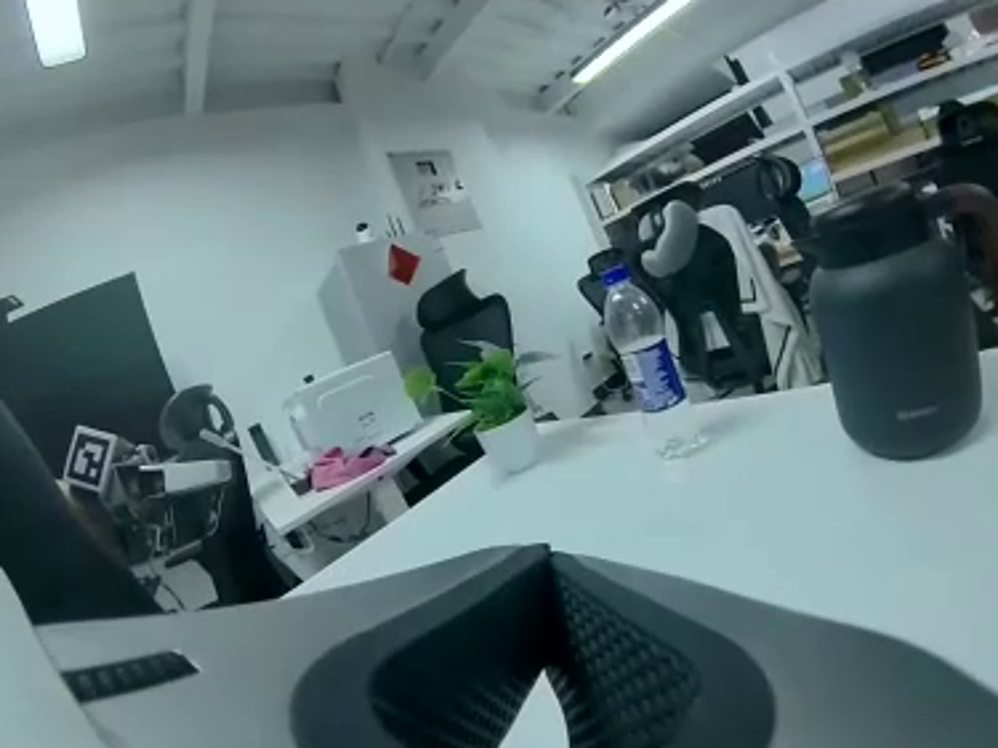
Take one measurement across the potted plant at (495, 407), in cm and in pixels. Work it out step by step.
Actual span ≈ 17.7 cm
Endpoints: (494, 458), (497, 347)
Span in pixels = √((497 − 494)² + (458 − 347)²) = 111 px
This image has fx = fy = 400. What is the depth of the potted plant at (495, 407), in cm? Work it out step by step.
Depth = focal length × actual span / span in pixels = 400 × 17.7 / 111 = 63.8 cm
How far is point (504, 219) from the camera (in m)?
2.819
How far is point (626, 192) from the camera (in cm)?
354.1
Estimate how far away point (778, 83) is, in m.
2.512
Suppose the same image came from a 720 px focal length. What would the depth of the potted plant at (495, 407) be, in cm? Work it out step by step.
Depth = focal length × actual span / span in pixels = 720 × 17.7 / 111 = 114.8 cm
